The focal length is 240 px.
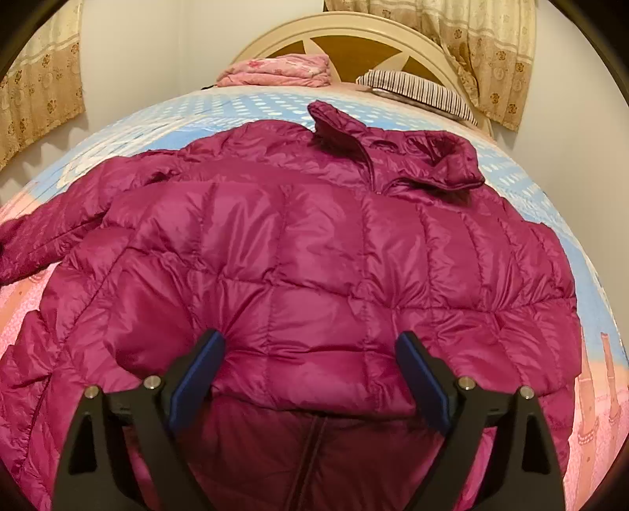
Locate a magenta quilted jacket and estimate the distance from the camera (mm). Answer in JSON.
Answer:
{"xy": [314, 256], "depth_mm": 123}

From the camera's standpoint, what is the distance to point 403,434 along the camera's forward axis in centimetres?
8.0

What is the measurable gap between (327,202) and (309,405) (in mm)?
118

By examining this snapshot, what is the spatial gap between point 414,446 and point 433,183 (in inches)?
8.23

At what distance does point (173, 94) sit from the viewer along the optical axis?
1.41 metres

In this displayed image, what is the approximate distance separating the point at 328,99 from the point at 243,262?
29.28 inches

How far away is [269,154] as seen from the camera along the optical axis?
0.22 m

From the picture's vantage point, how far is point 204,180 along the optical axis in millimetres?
169

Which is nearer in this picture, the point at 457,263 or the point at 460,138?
the point at 457,263

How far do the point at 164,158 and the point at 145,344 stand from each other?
0.631ft

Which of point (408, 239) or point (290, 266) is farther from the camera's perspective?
point (408, 239)

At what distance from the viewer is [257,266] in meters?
0.11

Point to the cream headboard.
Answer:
(354,27)

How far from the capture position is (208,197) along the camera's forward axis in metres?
0.14

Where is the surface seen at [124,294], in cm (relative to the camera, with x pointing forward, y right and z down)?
(9.1, -8.8, 1.3)

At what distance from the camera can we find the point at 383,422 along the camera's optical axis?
0.08m

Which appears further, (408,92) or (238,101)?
(408,92)

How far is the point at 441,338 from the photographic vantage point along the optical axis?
113 millimetres

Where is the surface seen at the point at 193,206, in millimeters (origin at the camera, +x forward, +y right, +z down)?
(135, -71, -38)
